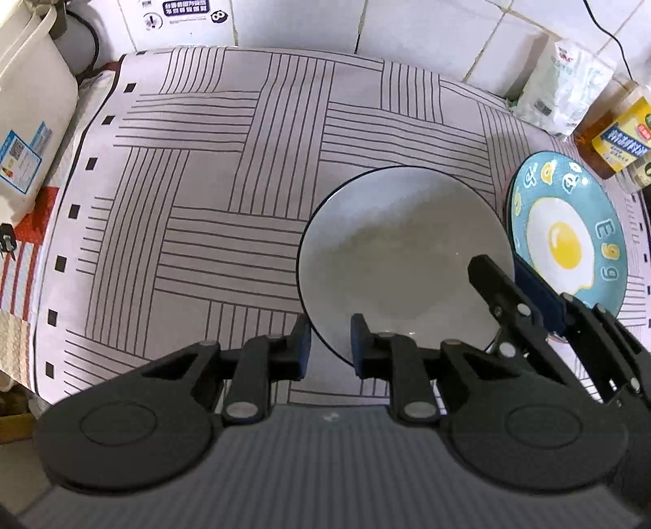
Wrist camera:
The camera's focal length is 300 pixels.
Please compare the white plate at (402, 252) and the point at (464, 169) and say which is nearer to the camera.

The white plate at (402, 252) is nearer.

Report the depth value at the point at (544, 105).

It's roughly 273 mm from the lens.

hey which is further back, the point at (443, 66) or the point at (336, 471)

Farther: the point at (443, 66)

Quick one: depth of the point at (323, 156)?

About 275 mm from the camera.

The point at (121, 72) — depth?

About 275 mm.

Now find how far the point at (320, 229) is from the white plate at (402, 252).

I get 49 mm.

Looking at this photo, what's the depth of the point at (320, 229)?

About 161 mm from the camera.

